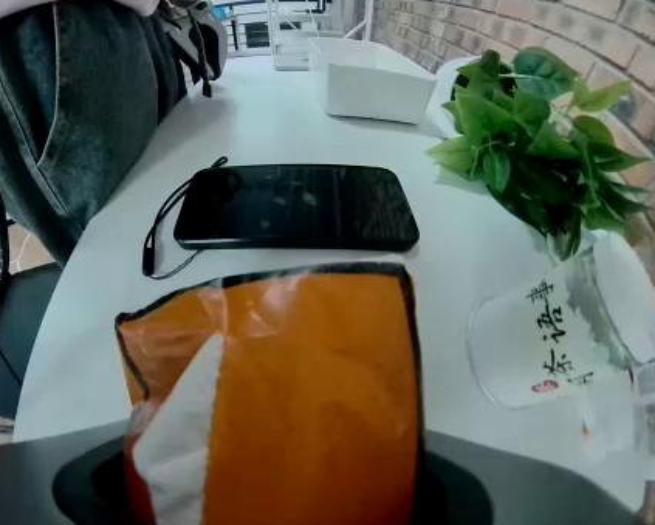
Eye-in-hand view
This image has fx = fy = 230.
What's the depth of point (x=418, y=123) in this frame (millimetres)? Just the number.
288
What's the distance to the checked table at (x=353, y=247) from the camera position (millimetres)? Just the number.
checked table not found
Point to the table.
(x=239, y=123)
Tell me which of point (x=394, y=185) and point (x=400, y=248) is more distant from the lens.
point (x=394, y=185)
